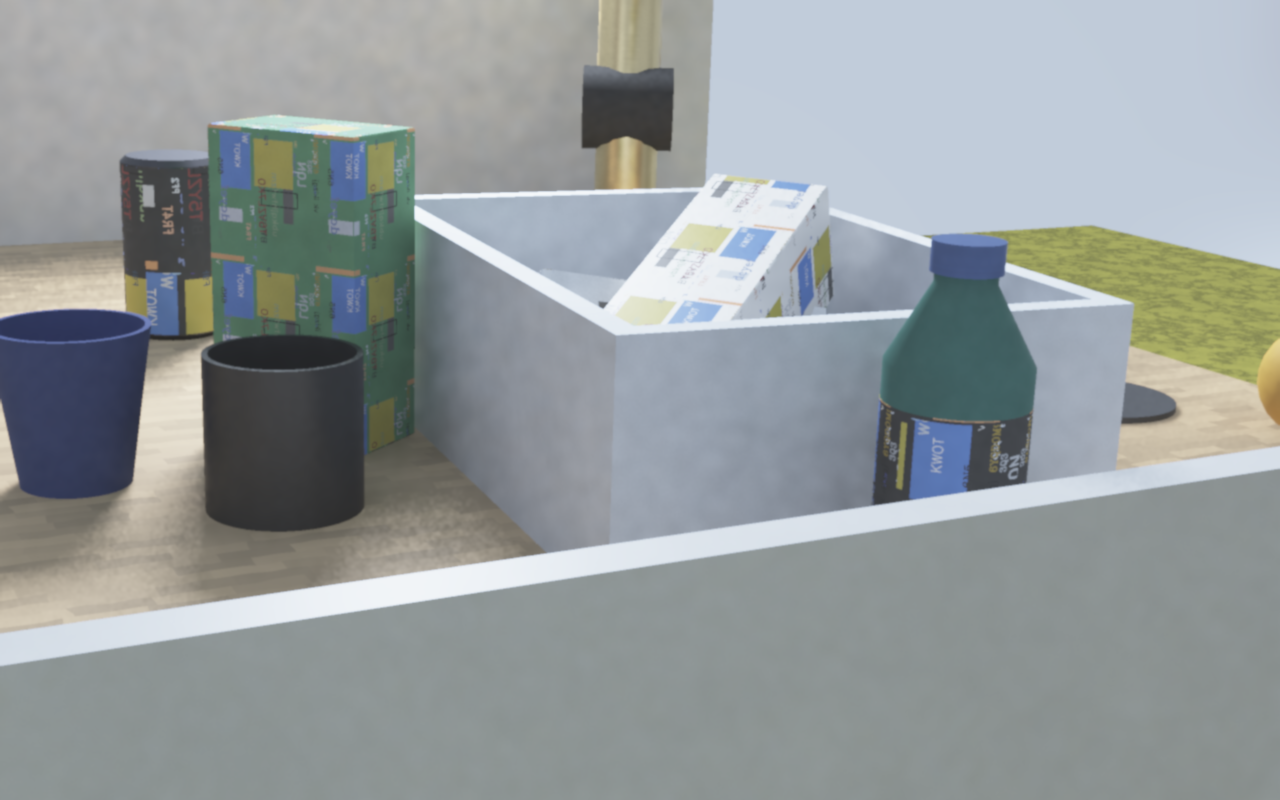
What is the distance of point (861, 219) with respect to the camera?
1030 mm

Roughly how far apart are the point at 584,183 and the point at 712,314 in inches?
35.21

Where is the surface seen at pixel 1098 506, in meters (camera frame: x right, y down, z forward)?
(0.150, 0.035, 0.575)

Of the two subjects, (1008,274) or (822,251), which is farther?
(822,251)

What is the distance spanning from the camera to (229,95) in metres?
1.561

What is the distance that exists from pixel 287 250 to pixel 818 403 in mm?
323

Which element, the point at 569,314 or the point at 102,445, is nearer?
the point at 569,314

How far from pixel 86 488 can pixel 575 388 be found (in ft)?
0.880

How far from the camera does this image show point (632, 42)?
1556mm

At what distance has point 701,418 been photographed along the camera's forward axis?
29.11 inches

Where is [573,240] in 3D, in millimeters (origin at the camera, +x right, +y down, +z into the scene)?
(-41, -99, 1093)

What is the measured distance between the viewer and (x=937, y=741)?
0.567 m

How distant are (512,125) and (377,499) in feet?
2.880

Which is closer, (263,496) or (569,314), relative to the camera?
(569,314)

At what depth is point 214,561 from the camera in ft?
2.576

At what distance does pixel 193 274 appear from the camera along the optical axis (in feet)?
3.867

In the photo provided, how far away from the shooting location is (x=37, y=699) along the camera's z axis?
16.62 inches
